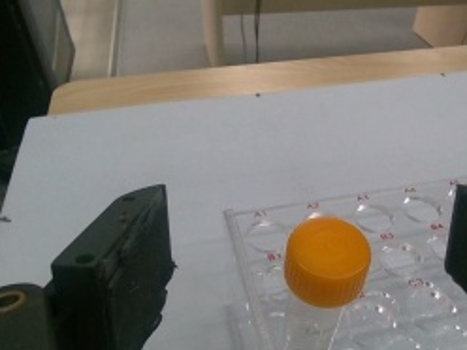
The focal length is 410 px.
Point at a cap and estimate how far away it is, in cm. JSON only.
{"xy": [326, 260], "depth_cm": 9.7}
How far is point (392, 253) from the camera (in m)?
0.167
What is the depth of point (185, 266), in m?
0.243
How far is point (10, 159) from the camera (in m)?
1.282
